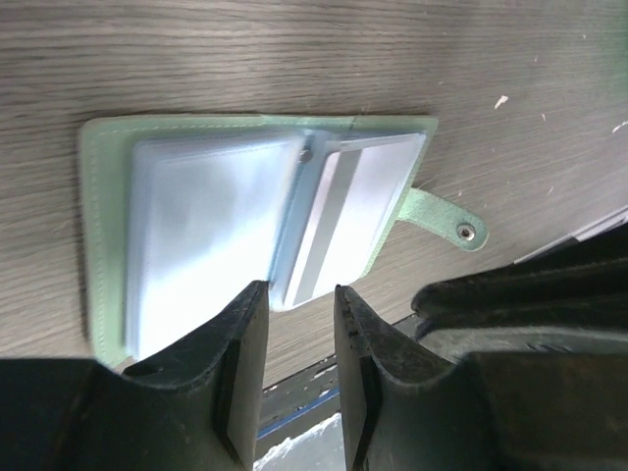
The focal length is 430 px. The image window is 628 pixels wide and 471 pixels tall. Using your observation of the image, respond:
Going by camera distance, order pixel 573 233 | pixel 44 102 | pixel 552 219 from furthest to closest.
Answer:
pixel 573 233, pixel 552 219, pixel 44 102

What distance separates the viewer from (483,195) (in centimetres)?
30.1

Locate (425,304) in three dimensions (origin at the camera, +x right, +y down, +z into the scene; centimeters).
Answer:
(3.9, 2.5, 15.1)

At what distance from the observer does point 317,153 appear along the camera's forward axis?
0.16m

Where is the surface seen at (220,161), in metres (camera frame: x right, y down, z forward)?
(-0.030, -0.024, 0.135)

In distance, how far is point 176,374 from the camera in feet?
0.23

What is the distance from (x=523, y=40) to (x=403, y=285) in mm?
174

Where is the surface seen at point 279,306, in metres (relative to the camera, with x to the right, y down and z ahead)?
(-0.017, 0.035, 0.207)

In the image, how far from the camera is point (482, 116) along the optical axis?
9.26 inches

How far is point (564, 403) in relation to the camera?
32 mm

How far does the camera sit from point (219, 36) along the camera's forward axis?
0.12 meters

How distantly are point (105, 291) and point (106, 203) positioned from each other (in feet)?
0.13

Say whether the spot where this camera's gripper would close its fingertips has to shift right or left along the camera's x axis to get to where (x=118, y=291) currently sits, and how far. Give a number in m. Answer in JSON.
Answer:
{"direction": "left", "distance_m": 0.068}

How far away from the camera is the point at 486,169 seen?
0.911 feet

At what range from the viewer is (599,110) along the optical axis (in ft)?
1.09

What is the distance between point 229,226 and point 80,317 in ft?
0.21

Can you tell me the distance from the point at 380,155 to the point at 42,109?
0.408 feet

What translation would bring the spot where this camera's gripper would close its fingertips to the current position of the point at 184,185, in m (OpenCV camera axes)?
(-0.035, -0.034, -0.016)

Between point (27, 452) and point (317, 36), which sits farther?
point (317, 36)

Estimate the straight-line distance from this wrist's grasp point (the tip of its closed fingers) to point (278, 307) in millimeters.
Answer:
63

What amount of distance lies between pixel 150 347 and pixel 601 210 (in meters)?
0.59

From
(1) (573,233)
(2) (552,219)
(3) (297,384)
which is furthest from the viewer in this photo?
(1) (573,233)

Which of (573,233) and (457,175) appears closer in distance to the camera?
(457,175)

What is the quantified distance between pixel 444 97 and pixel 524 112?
88 mm

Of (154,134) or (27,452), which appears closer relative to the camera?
(27,452)

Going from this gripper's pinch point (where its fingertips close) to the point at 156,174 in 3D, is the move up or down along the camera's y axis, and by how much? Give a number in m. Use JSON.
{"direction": "up", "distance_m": 0.037}

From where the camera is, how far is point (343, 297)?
0.12 meters
